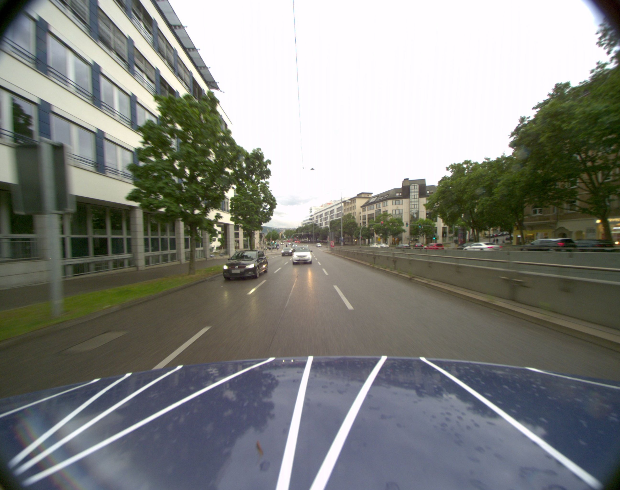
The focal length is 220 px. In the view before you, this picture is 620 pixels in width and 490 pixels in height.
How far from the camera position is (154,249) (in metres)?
18.9

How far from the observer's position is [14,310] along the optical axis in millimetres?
6070

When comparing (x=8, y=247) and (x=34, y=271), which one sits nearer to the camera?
(x=34, y=271)

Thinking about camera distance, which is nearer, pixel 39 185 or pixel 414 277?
pixel 39 185

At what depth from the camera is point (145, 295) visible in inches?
301

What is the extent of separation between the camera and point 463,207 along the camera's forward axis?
3954cm

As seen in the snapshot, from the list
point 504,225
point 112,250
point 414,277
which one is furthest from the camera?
point 504,225

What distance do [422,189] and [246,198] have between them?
76658 mm

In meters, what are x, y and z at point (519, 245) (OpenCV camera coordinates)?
(36.39, -0.33, 37.95)

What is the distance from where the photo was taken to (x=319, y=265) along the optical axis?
17.9m

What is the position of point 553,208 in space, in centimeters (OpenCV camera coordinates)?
(3552, -566, 3190)

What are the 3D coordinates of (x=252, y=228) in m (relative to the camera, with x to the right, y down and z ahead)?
(-5.80, -1.84, 21.56)

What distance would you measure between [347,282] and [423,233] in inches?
2886

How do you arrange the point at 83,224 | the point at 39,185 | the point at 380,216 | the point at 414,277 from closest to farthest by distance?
the point at 39,185
the point at 414,277
the point at 83,224
the point at 380,216

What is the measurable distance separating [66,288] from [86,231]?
5821 millimetres

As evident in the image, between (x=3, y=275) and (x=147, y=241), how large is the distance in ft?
34.2

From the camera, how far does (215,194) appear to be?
428 inches

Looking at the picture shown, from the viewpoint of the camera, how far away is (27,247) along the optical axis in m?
10.1

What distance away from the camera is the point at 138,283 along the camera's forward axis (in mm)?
10523

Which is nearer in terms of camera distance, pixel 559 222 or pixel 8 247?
pixel 8 247

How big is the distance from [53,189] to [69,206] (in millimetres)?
427

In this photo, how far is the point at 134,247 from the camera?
14.4 meters

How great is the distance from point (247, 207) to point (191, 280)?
1349cm
